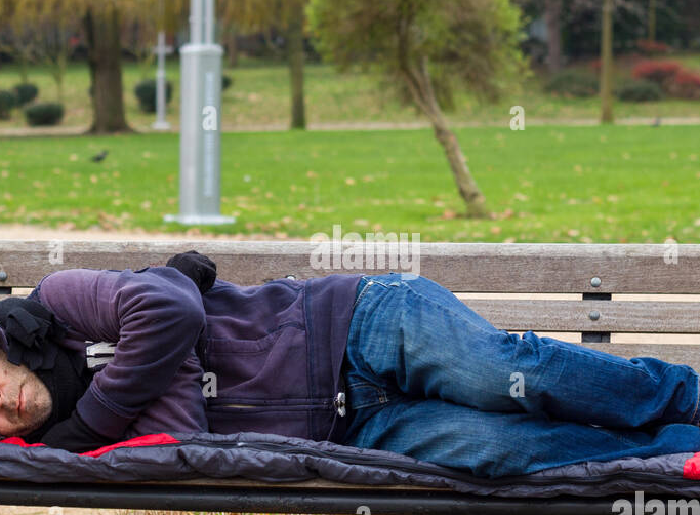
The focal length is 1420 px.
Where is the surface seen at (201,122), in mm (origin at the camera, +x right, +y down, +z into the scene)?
(-1401, -1270, 13482)

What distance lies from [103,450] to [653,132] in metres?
26.0

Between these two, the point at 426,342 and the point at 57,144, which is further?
the point at 57,144

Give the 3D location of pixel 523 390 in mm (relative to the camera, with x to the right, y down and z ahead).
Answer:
(375, 287, 3069)

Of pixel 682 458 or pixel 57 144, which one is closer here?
pixel 682 458

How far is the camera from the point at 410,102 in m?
15.5

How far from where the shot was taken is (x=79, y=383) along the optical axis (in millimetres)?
3232

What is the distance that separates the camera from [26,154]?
23824 mm

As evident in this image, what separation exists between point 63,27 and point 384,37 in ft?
59.0

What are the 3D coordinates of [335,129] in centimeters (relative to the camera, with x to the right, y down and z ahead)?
(-31, -280, 3135)

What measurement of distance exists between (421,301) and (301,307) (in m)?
0.31

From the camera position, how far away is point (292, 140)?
27720mm

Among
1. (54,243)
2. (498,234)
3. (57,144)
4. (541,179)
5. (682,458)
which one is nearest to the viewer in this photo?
(682,458)

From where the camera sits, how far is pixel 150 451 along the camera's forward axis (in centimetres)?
294

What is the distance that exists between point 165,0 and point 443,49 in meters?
13.1

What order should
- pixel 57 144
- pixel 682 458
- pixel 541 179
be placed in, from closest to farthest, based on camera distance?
1. pixel 682 458
2. pixel 541 179
3. pixel 57 144

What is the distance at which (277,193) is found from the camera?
1724 cm

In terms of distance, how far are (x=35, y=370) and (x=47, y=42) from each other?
41.9 m

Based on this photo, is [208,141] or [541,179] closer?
[208,141]

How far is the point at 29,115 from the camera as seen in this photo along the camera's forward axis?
34483 millimetres

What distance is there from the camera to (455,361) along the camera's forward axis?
314 cm

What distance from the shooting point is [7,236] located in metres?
13.1

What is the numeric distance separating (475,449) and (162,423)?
72cm
